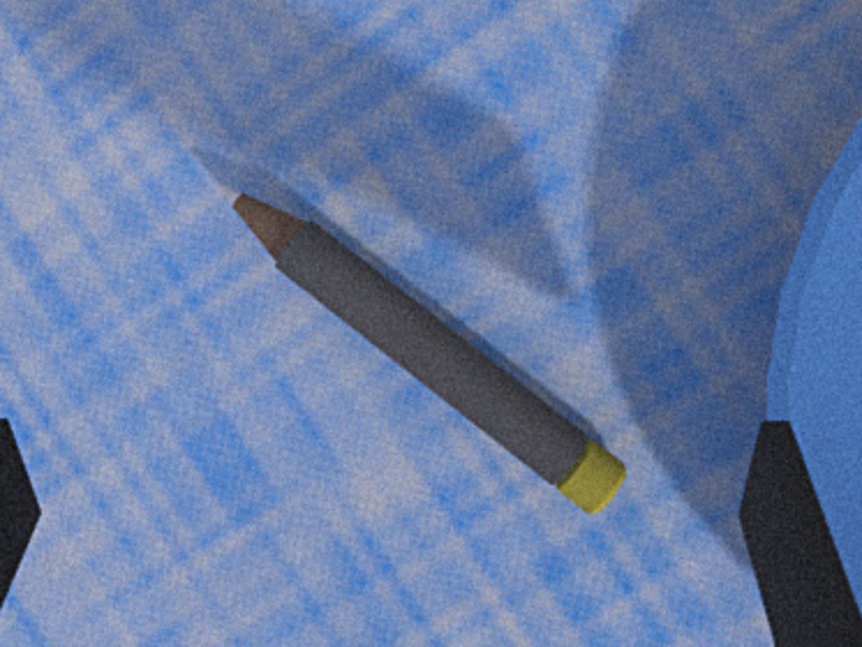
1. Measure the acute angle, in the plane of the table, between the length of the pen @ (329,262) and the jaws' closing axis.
37°
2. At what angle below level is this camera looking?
75°
